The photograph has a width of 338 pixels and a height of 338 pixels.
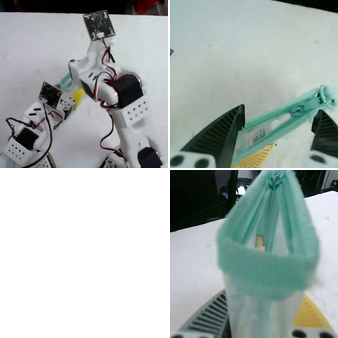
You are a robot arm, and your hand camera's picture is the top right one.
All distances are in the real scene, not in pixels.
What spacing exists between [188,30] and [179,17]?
66 mm

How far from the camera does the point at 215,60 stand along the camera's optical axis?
41.1cm

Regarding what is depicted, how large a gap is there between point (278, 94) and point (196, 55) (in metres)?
0.24

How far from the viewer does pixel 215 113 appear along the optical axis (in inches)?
14.10

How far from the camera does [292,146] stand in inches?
12.37

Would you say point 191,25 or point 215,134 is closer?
point 215,134

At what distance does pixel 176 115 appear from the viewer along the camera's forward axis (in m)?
0.37

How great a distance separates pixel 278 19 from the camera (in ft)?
1.45

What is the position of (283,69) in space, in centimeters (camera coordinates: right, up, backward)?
(7.1, 3.4, -37.8)

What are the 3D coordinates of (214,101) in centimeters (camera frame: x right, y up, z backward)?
(-9.2, -4.2, -36.8)

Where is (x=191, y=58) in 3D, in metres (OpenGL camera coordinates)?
(-0.166, 0.068, -0.422)

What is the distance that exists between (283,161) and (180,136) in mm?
227

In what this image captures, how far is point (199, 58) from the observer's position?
41.9 cm

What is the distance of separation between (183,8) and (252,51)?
27.8 cm

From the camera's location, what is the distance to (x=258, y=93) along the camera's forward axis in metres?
0.36

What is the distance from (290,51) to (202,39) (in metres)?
0.24

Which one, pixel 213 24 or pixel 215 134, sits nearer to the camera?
pixel 215 134

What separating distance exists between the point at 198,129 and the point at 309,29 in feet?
1.21

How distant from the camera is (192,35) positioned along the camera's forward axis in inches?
17.82

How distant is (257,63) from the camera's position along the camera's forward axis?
39.4 cm
